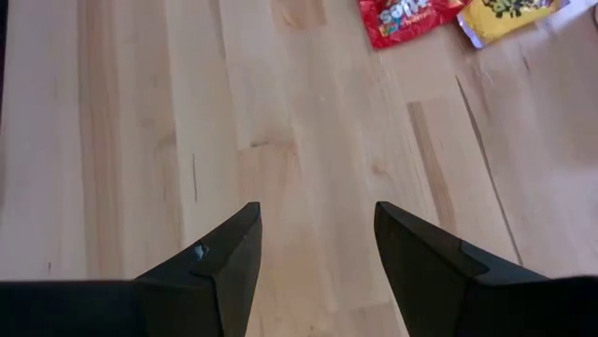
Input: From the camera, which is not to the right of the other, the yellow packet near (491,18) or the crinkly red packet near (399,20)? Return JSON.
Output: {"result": "the crinkly red packet"}
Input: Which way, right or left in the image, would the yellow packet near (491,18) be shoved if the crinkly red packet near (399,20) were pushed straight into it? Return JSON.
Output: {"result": "right"}
